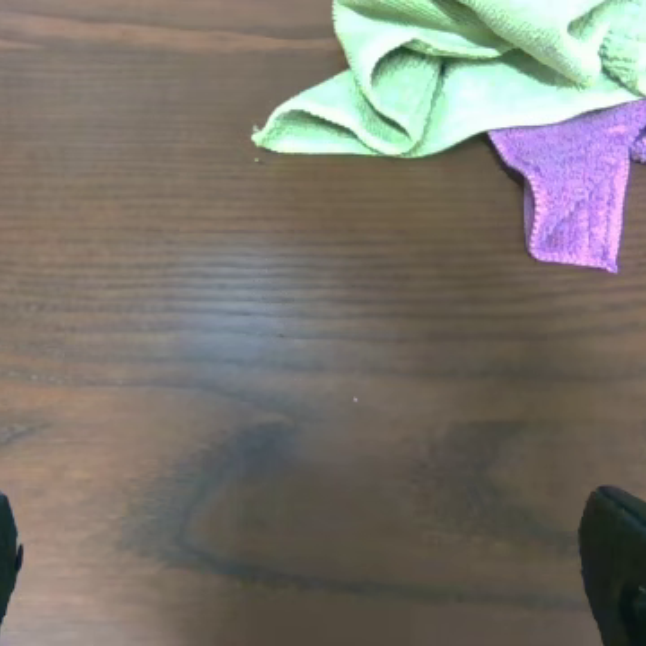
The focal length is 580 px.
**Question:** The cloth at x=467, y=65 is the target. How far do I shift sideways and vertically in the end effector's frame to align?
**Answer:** 3.0 in to the right and 2.7 in up

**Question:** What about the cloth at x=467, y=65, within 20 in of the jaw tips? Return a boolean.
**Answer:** True

